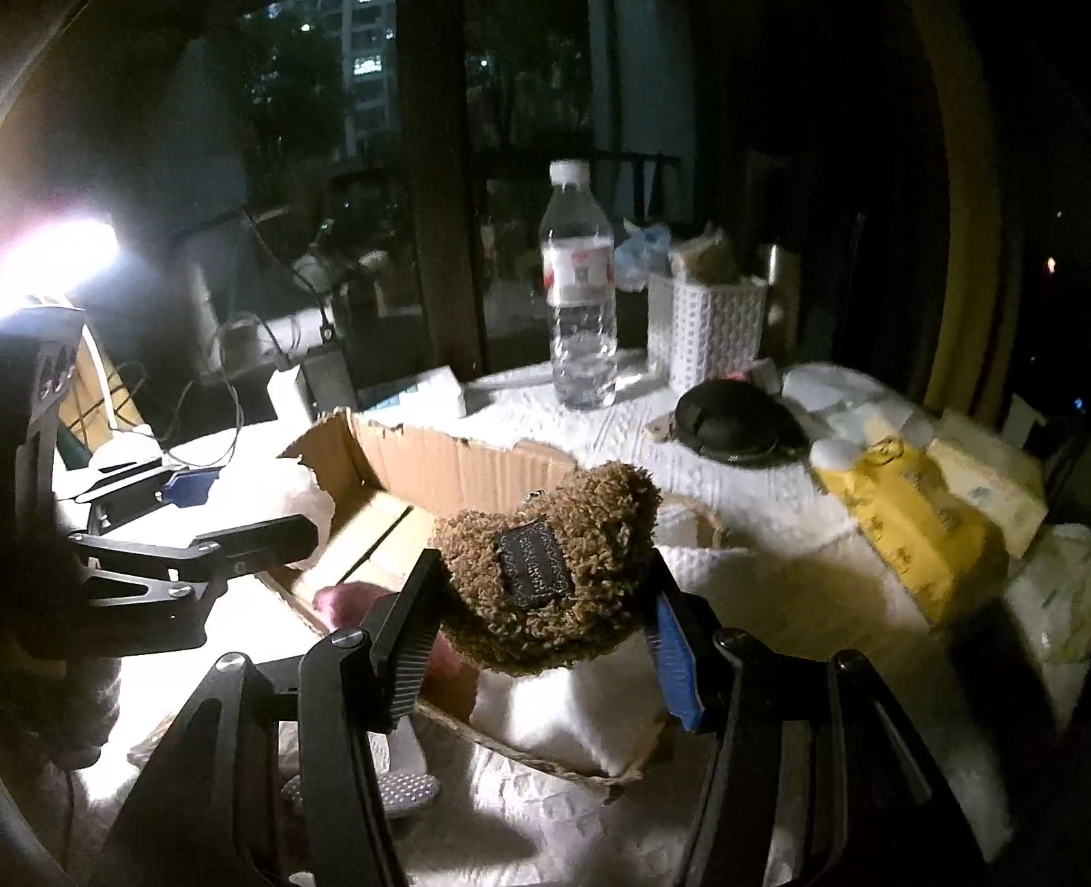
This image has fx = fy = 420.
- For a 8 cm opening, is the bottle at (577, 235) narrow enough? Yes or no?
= Yes.
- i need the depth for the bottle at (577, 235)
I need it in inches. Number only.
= 12.1
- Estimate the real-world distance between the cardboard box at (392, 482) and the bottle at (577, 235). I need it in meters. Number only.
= 0.238
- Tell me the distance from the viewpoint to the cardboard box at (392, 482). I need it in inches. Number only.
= 11.4
